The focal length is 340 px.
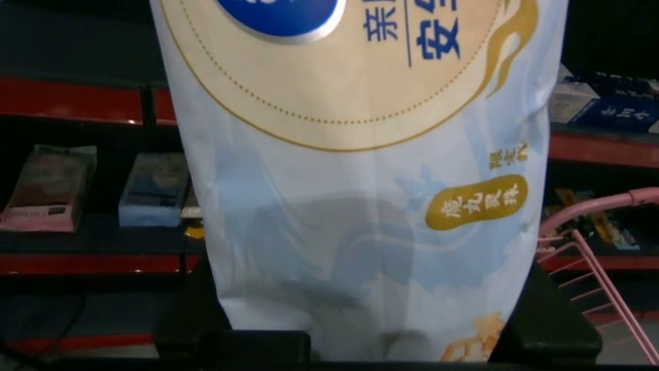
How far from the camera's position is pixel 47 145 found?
2.441 feet

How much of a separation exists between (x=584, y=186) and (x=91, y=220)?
1.385 m

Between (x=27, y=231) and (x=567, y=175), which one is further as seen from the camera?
(x=567, y=175)

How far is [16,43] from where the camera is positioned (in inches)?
14.88

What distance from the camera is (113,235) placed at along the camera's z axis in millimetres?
694

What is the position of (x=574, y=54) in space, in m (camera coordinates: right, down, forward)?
(0.598, -0.324, 0.808)

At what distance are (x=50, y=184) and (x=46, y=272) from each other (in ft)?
0.577

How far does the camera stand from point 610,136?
1.785ft

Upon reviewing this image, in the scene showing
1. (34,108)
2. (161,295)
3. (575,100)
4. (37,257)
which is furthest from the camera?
(161,295)

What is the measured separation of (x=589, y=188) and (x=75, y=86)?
1.353 m

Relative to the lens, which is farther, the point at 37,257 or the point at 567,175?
the point at 567,175

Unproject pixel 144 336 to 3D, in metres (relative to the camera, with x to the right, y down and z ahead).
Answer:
(-0.524, 0.428, 0.962)

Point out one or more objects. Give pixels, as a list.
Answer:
- white pouch [372,186]

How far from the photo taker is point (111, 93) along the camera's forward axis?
14.66 inches

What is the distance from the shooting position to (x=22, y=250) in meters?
0.644

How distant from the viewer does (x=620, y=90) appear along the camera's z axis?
1.778 ft

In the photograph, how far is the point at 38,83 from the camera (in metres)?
0.355

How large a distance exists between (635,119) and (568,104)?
0.154m
